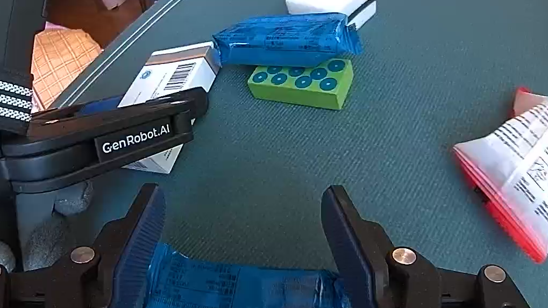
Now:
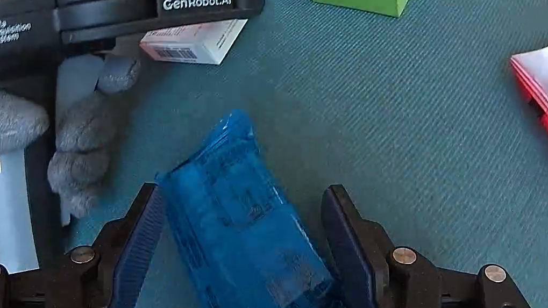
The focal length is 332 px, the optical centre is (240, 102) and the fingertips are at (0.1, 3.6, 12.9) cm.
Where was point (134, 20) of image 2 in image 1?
[76, 169]
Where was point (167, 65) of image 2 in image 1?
[121, 172]
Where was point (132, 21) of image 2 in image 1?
[74, 171]
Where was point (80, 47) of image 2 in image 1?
[31, 192]
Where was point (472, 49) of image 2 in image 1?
[415, 137]
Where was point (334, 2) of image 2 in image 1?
[275, 98]
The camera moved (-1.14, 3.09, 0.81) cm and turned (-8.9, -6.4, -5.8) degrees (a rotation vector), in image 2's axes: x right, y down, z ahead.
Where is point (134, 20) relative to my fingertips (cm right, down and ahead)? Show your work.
In image 1: (76, 169)
Lens distortion: too large to triangulate
Depth ≈ 11.4 cm
Right of the camera ≈ -3.9 cm
Down from the camera ≈ -3.0 cm
Offset = (right, down, depth) − fingertips = (-3.9, -3.0, 11.4) − (0.1, 3.6, 12.9) = (-4.0, -6.6, -1.5) cm
Is that point where the fingertips would close? no
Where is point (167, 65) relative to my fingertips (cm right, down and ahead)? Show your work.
In image 1: (121, 172)
Lens distortion: too large to triangulate
Depth ≈ 22.0 cm
Right of the camera ≈ -5.0 cm
Down from the camera ≈ -2.5 cm
Offset = (right, down, depth) − fingertips = (-5.0, -2.5, 22.0) − (0.1, 3.6, 12.9) = (-5.1, -6.1, 9.1) cm
Is that point where the fingertips would close? no
